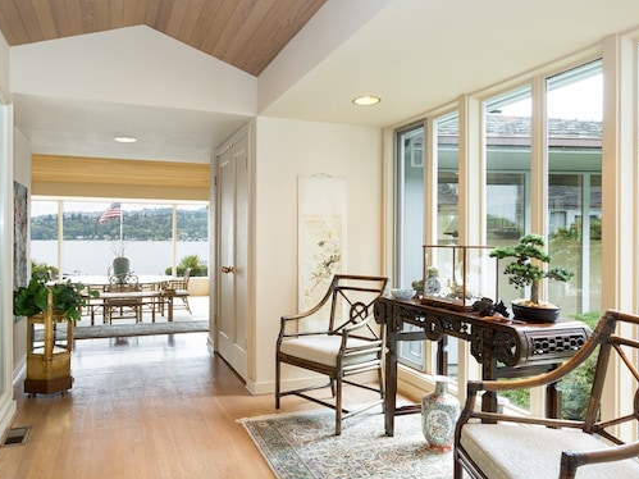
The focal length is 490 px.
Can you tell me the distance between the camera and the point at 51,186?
8410mm

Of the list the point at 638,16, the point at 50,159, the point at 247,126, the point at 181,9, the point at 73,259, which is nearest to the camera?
the point at 638,16

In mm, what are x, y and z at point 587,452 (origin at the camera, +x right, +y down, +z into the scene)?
(661, 529, 1254)

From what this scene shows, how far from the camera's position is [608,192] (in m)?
2.41

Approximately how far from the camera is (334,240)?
4092 millimetres

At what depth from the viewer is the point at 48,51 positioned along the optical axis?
322cm

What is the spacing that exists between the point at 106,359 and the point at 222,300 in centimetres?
131

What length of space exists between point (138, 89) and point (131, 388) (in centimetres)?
231

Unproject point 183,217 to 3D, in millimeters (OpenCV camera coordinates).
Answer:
(-3136, -515, 11196)

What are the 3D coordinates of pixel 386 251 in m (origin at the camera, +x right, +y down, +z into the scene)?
(0.56, 0.10, 4.22)

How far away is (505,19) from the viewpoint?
216 cm

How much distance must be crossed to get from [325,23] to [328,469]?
7.58ft

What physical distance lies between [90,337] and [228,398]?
311 centimetres

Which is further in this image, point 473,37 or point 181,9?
point 181,9

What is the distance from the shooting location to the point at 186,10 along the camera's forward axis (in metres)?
3.04

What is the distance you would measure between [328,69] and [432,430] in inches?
82.4

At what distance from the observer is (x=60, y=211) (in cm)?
976

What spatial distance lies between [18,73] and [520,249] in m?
3.23

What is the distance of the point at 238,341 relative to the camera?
4306 mm

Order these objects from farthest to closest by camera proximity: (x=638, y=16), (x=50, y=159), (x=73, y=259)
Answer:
(x=73, y=259)
(x=50, y=159)
(x=638, y=16)

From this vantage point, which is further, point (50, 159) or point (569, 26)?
point (50, 159)

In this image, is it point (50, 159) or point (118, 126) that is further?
point (50, 159)

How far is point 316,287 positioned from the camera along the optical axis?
157 inches
